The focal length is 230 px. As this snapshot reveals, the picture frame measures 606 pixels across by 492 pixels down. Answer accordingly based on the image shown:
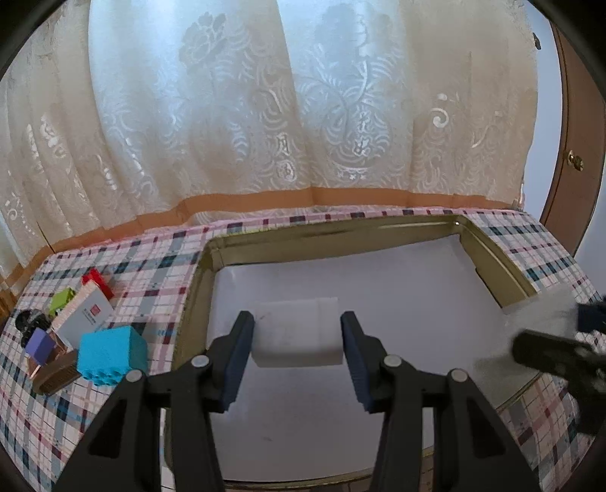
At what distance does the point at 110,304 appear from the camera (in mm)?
197

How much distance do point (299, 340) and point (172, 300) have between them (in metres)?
0.168

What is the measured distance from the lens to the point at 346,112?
243 millimetres

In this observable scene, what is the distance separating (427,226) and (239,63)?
0.282 metres

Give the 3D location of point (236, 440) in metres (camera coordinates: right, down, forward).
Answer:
(-0.039, 0.116, 0.111)

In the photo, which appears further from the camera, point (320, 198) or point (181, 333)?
point (320, 198)

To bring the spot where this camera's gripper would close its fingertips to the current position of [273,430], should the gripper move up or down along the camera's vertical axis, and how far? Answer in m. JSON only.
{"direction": "down", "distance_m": 0.075}

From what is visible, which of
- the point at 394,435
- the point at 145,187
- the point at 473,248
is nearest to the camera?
the point at 394,435

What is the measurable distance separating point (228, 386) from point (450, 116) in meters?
0.386

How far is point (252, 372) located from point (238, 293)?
0.253 feet

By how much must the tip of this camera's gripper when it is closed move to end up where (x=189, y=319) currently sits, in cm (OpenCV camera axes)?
(-7.5, 0.8, 1.6)

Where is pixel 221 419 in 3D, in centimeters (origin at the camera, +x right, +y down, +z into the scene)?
(-5.0, 10.8, 12.1)

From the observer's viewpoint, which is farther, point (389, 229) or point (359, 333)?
point (389, 229)

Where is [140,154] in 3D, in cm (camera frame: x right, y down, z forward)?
(-21.1, -14.2, 23.8)

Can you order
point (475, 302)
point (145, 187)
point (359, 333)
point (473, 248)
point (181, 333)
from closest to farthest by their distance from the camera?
point (359, 333)
point (181, 333)
point (475, 302)
point (473, 248)
point (145, 187)

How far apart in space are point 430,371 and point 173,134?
39.5 centimetres

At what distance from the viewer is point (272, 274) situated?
0.224 m

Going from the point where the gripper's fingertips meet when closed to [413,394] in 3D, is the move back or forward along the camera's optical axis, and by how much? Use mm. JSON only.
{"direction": "back", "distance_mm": 72}

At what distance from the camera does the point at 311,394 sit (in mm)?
138

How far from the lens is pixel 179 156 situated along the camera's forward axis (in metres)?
0.278

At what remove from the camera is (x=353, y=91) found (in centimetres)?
22.2

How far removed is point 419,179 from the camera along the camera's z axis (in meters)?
0.310

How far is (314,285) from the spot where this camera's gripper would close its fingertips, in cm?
8.5

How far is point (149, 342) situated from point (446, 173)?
17.71 inches

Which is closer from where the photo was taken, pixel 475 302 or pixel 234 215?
pixel 475 302

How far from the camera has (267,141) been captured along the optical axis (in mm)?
261

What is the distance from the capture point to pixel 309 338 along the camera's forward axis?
0.366 feet
